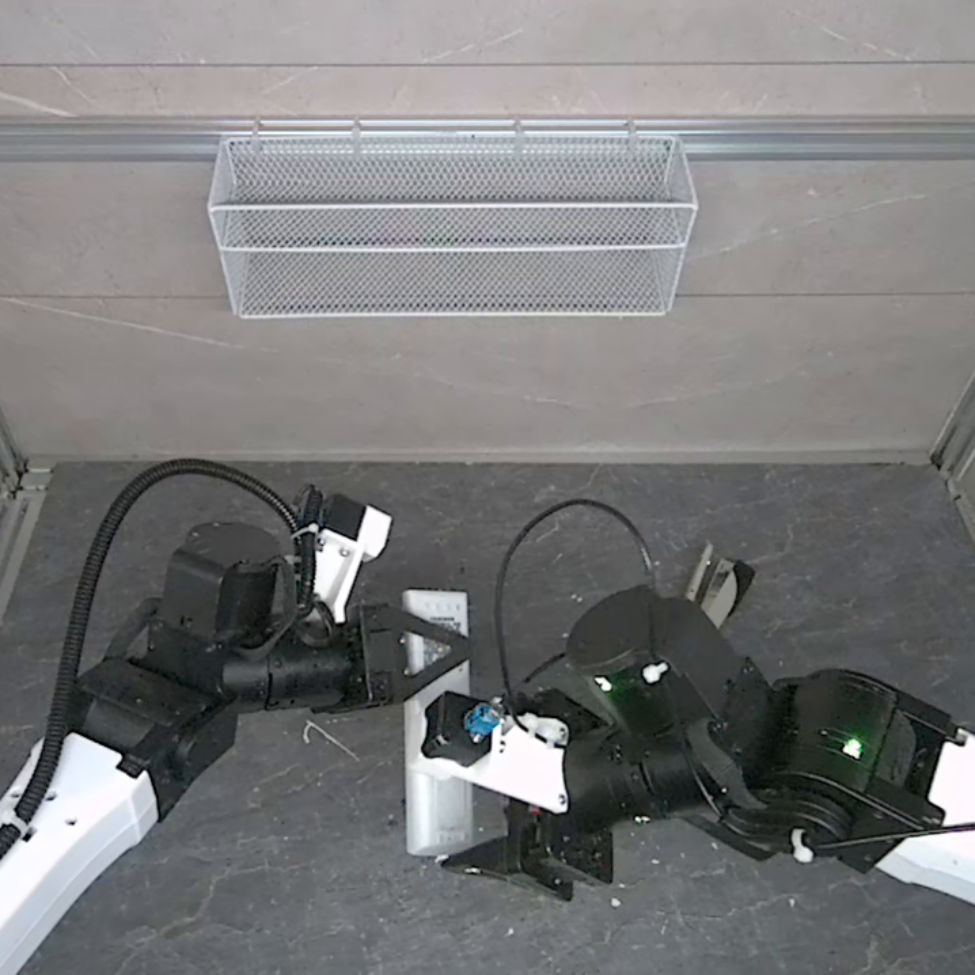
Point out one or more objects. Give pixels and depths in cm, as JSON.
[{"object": "small white bent wire", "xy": [308, 723], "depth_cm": 99.9}]
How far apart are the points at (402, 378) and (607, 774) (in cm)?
71.9
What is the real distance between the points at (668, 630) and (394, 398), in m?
0.782
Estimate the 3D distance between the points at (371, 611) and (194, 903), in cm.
41.4
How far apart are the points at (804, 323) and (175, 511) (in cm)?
75.9
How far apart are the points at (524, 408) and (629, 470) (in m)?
0.152
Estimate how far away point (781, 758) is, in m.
0.464
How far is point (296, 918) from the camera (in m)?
0.877
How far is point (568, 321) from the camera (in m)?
1.103
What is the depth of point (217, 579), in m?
0.555
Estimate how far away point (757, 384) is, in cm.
118.4
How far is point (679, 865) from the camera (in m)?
0.906
